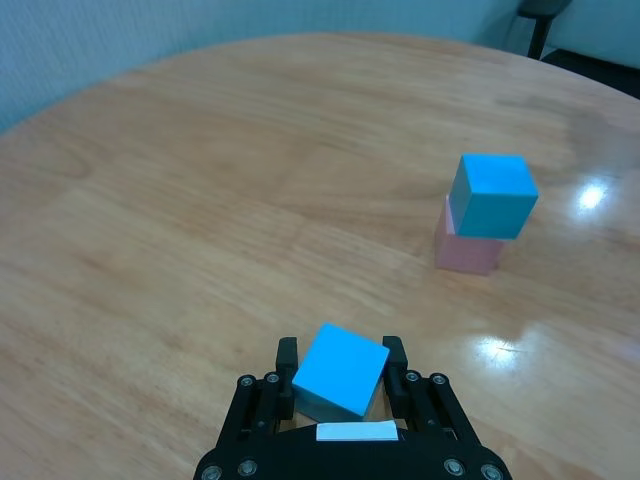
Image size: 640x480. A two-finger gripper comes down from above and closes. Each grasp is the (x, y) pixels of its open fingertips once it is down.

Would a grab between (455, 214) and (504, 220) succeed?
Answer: No

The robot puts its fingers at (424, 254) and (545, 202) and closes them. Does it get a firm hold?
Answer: Yes

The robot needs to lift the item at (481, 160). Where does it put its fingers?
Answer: [[428, 215], [531, 221]]

